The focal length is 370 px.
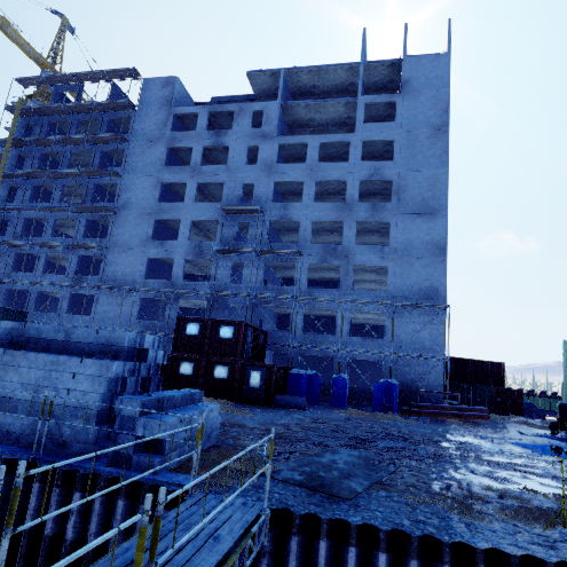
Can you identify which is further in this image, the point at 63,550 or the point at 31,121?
the point at 31,121

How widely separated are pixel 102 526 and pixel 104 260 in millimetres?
33999

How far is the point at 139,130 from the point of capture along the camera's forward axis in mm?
40566

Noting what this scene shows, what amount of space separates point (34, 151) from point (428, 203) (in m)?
43.1

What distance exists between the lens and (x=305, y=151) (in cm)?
3796

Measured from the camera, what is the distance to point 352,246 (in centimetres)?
3208

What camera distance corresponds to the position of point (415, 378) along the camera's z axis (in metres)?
26.7

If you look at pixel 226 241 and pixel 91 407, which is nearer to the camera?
pixel 91 407

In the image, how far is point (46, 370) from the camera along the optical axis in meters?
9.03

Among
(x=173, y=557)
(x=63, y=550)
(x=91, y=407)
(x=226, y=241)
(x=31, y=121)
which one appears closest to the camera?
(x=173, y=557)

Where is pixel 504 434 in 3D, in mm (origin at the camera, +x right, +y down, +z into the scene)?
(12524, 8558, 20156)

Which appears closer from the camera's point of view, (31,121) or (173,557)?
(173,557)

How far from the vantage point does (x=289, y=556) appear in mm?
6253

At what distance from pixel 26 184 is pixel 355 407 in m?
42.3

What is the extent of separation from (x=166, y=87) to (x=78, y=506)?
43.4 meters

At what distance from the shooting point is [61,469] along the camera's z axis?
7.60 metres

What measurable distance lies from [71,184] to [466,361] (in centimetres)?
4693

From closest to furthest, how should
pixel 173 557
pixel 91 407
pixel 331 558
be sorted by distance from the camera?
pixel 173 557, pixel 331 558, pixel 91 407

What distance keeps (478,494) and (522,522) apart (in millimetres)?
1301

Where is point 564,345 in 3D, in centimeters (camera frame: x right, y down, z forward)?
(2013, 444, 2564)

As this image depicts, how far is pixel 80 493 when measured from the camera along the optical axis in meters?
7.38

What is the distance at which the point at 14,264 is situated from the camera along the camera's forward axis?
40.3 metres

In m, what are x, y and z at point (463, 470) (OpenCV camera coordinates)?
(5.47, 5.67, 10.82)
